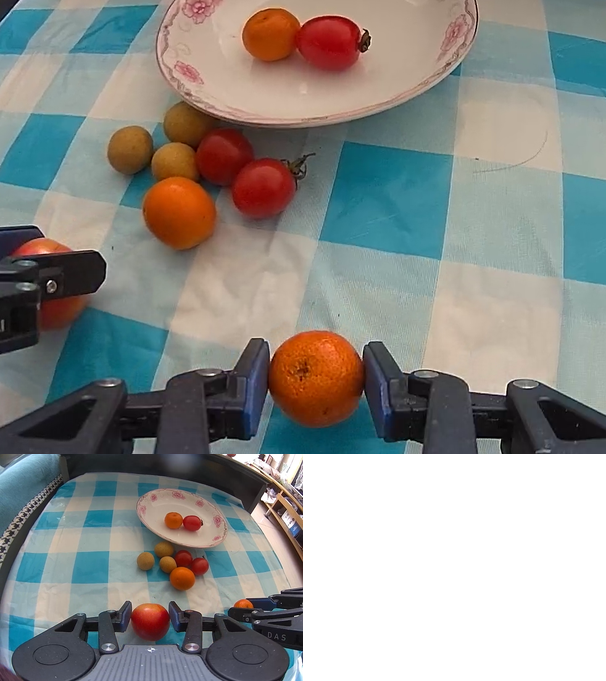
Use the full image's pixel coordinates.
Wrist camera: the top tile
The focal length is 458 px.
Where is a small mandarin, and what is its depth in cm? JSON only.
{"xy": [316, 378], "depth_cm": 12.9}
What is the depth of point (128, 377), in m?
0.192
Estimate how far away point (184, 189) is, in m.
0.199
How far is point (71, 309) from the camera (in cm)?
18.0
